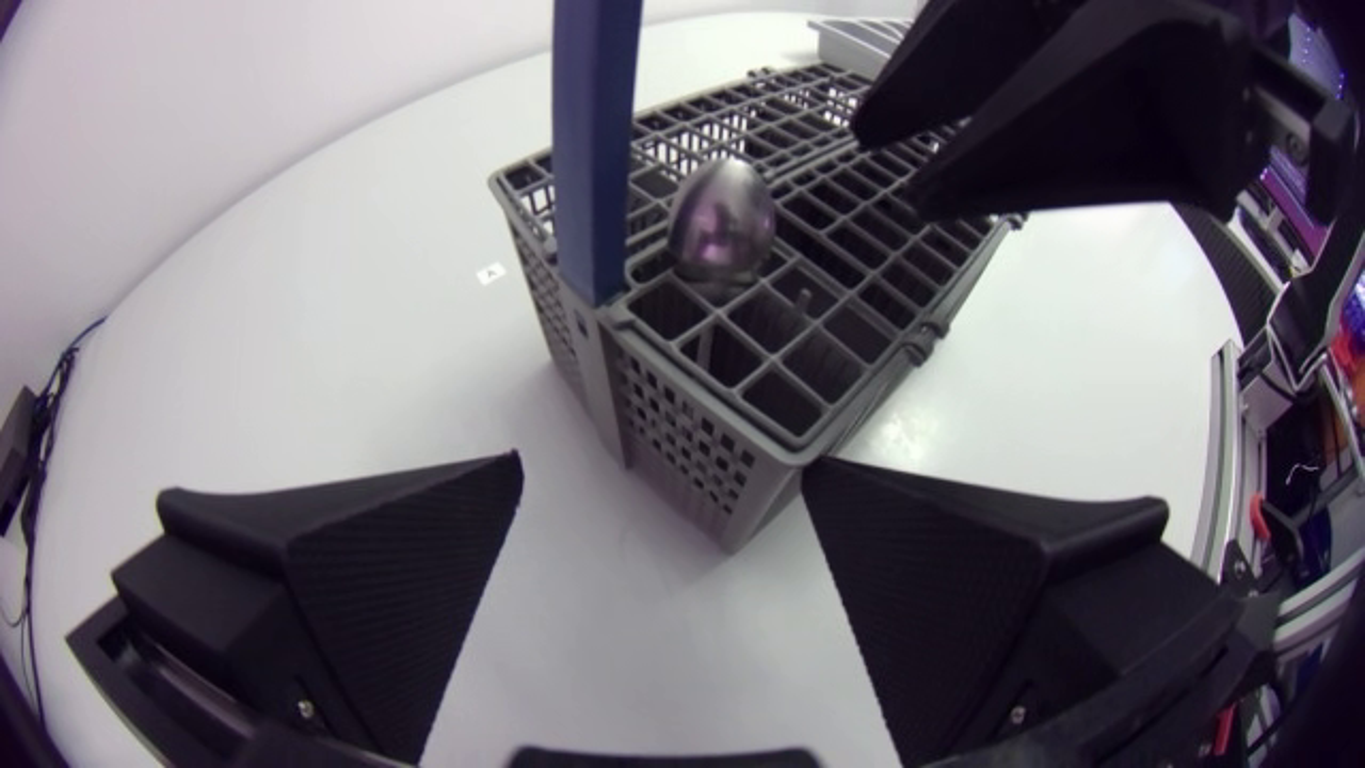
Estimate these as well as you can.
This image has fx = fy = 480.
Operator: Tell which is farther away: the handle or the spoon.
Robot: spoon
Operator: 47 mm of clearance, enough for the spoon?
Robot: Yes
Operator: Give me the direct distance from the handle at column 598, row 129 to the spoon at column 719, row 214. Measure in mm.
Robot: 39
